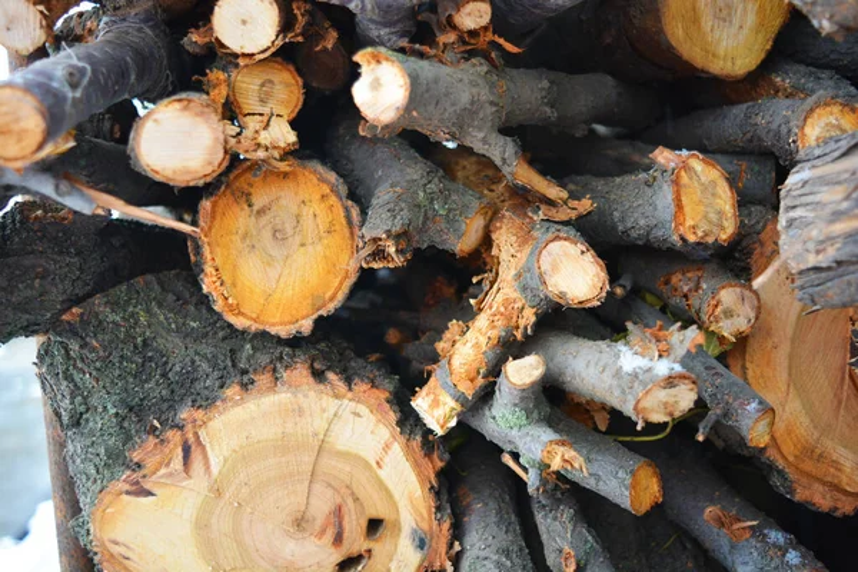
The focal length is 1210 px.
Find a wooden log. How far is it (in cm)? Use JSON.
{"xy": [489, 106], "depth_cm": 81.4}
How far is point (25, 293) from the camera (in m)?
0.874
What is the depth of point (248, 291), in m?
0.863
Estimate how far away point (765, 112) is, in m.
0.894
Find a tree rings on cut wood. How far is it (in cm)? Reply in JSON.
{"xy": [278, 246], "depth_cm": 87.0}
